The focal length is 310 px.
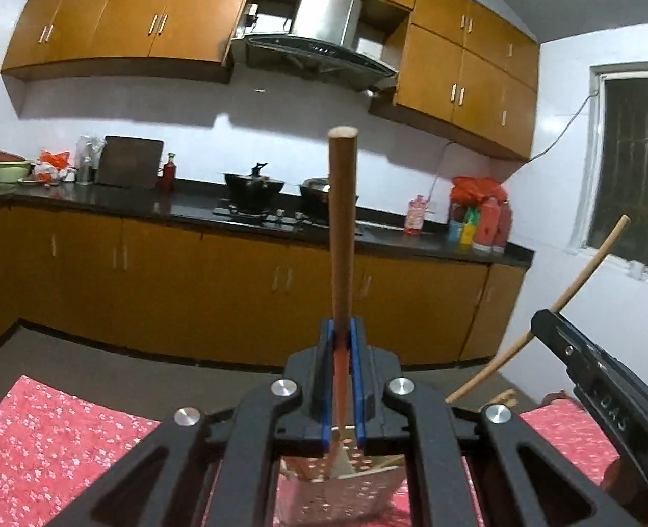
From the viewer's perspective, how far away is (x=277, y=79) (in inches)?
64.51

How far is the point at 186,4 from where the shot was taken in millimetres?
1062

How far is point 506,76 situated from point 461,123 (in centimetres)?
57.4

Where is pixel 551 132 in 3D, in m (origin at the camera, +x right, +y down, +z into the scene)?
(1.525, -0.869, 1.564)

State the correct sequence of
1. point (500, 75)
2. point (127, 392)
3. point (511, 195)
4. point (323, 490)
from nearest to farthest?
point (323, 490) → point (127, 392) → point (500, 75) → point (511, 195)

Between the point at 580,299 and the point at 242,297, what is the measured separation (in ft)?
6.01

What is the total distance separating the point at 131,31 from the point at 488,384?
114.71 inches

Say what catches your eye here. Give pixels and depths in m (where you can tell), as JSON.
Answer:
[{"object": "red floral tablecloth", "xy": [62, 432]}, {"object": "perforated utensil holder", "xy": [342, 499], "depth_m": 0.262}, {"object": "chopstick", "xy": [341, 243]}]

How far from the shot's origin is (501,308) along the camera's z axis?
180.0 cm

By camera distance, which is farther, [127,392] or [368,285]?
[368,285]

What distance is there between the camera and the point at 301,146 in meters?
1.79

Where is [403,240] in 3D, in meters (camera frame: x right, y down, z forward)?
(0.431, -0.127, 1.673)

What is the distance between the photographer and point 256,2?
139.7cm

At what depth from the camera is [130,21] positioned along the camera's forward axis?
101.5 centimetres

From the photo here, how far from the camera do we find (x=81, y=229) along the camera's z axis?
3.644 ft

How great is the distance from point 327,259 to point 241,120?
3.257 feet

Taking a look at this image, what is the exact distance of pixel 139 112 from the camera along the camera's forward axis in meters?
1.50

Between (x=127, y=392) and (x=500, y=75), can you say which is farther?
(x=500, y=75)
